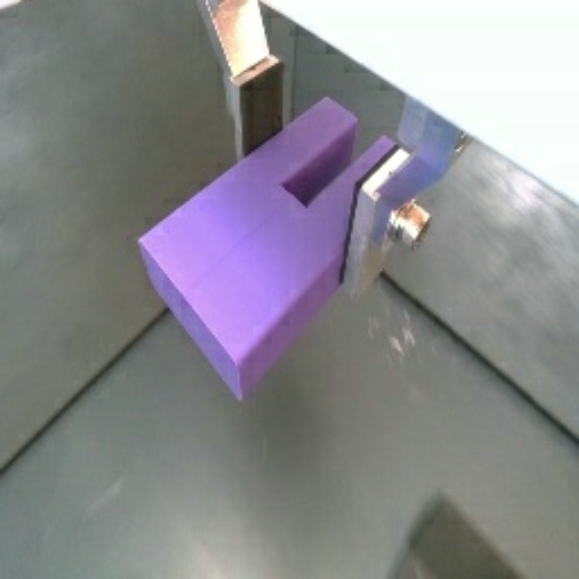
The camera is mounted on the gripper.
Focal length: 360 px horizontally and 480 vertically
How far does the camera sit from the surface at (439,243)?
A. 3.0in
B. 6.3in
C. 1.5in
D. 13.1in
D
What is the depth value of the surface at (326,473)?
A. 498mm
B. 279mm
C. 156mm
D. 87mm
B
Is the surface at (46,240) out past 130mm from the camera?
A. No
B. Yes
B
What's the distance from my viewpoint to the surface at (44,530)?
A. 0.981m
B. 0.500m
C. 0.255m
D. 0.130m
C
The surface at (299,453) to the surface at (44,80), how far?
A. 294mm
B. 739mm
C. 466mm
A
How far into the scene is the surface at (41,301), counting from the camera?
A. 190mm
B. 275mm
B
